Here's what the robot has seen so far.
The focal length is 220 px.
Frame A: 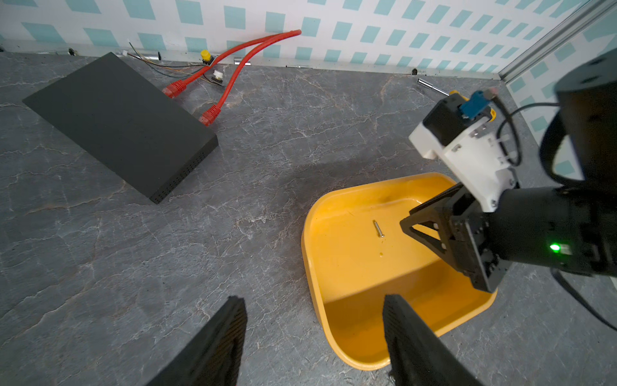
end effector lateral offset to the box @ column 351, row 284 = 2.0 inches right
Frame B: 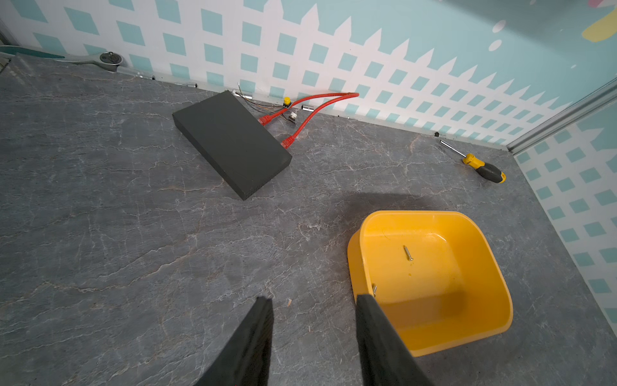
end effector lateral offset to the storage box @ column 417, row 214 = 6.6 inches right
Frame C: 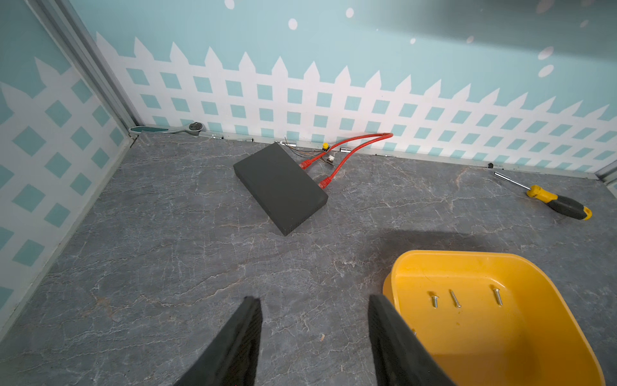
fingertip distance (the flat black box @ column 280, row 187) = 11.8 inches
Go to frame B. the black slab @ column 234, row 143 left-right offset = 4.6 inches left
